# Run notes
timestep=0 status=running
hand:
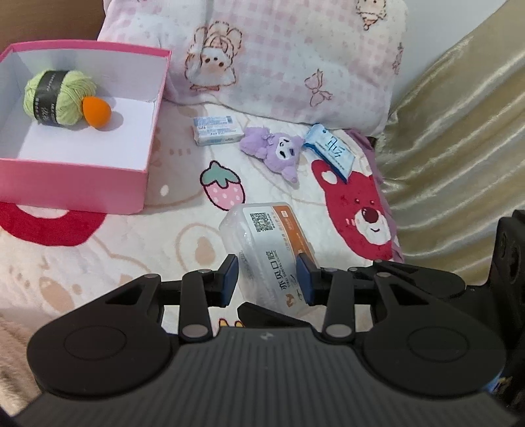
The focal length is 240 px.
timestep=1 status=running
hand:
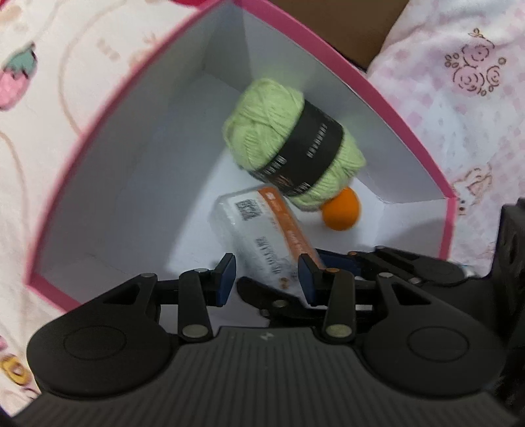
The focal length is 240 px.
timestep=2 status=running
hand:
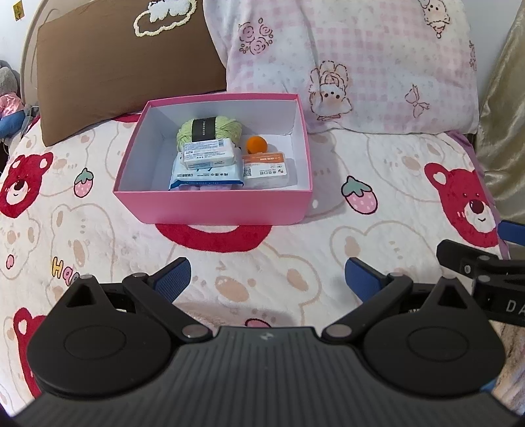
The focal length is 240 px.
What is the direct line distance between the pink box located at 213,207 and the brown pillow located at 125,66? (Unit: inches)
16.5 inches

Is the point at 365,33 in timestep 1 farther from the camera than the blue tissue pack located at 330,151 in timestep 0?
No

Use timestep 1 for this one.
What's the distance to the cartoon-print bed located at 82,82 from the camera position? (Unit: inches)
6.1 inches

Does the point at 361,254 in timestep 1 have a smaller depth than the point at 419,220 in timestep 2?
Yes

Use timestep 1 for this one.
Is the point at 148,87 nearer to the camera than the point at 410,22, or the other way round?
The point at 148,87

